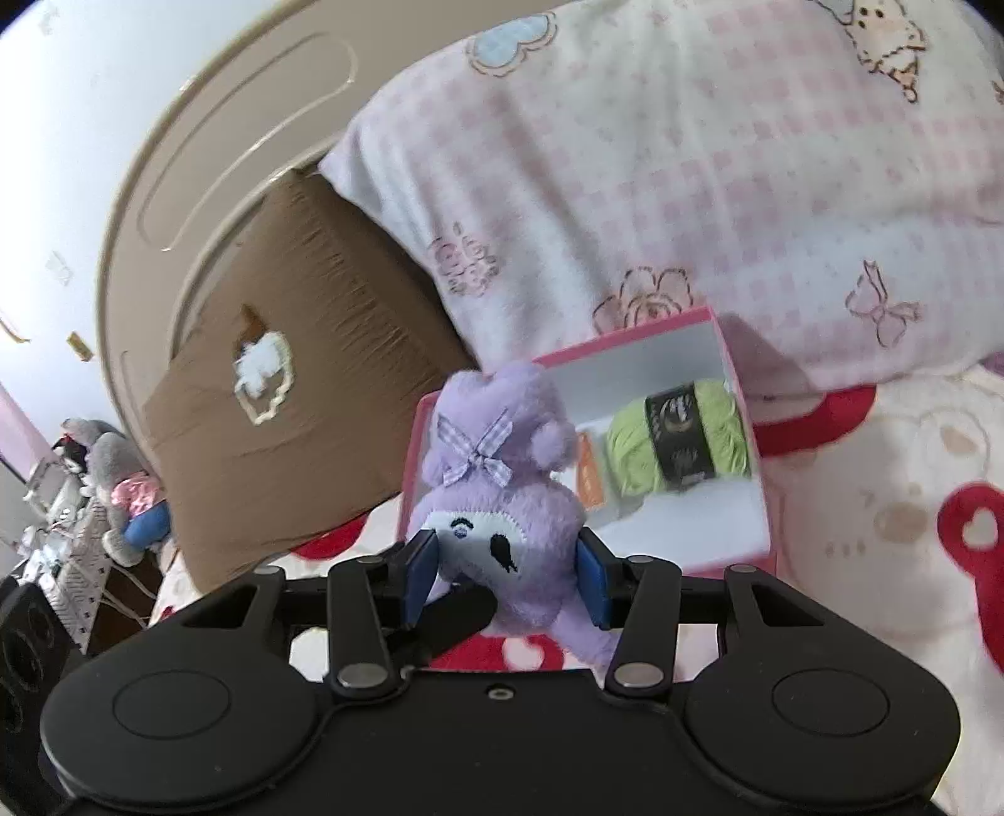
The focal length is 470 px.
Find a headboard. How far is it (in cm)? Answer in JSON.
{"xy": [267, 108], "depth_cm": 36.4}
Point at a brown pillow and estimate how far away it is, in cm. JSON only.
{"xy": [273, 445], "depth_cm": 53.9}
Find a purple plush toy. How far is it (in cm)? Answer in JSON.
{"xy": [507, 525], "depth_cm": 13.1}
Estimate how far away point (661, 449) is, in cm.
34.4
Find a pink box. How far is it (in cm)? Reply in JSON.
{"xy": [713, 525], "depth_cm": 35.4}
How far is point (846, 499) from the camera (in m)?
0.30
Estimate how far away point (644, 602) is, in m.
0.08
